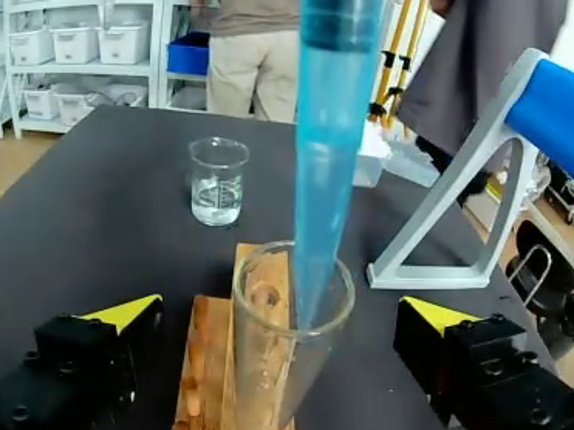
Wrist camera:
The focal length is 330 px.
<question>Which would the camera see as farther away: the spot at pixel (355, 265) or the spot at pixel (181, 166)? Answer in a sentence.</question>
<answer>From the camera's viewpoint, the farther of the spot at pixel (355, 265) and the spot at pixel (181, 166) is the spot at pixel (181, 166).</answer>
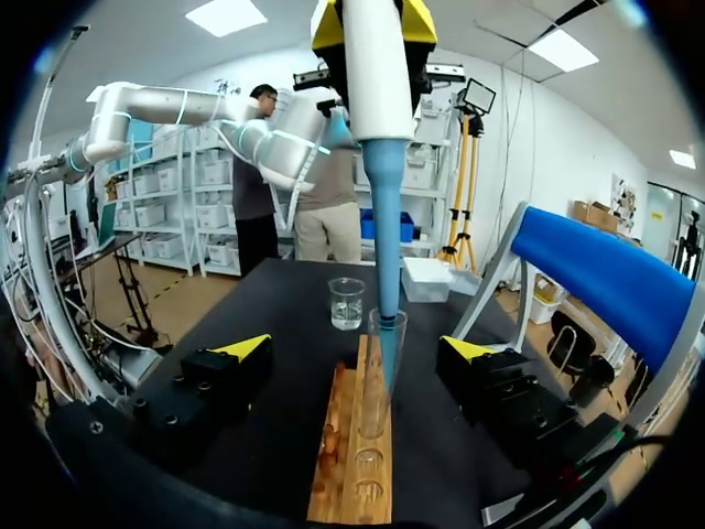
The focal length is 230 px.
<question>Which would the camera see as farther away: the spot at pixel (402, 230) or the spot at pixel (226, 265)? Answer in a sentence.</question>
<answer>From the camera's viewpoint, the farther of the spot at pixel (402, 230) and the spot at pixel (226, 265) is the spot at pixel (226, 265).</answer>
